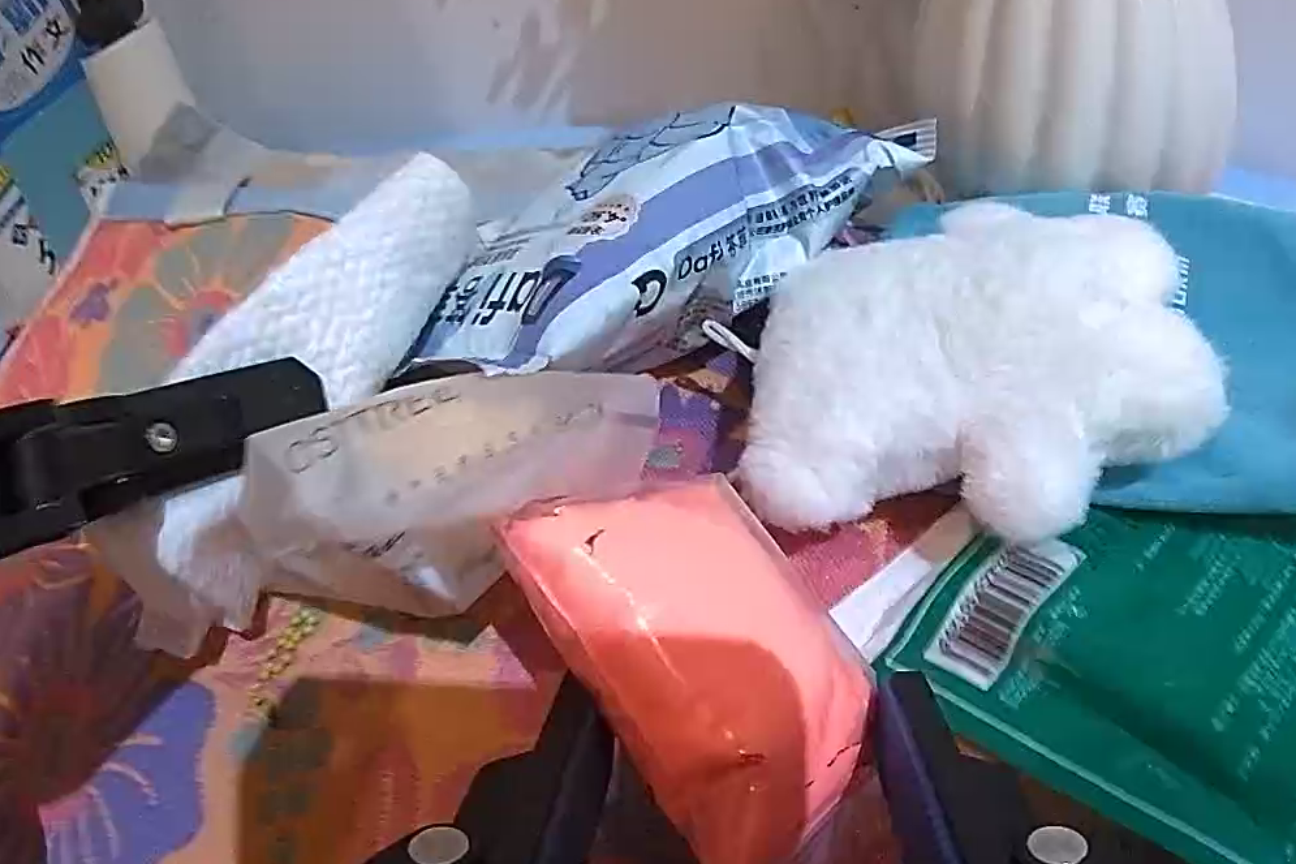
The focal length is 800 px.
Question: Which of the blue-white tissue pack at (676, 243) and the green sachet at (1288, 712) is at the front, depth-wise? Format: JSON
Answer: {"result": "green sachet"}

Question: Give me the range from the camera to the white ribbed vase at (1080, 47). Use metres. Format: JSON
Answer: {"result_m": 0.151}

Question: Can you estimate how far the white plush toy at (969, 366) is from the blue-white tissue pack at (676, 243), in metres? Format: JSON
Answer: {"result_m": 0.060}

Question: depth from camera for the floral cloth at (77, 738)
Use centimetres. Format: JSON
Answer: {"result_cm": 14.3}

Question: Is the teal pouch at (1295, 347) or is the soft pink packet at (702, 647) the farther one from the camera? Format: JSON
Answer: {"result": "teal pouch"}

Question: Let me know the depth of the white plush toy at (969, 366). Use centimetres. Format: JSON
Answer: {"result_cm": 13.6}

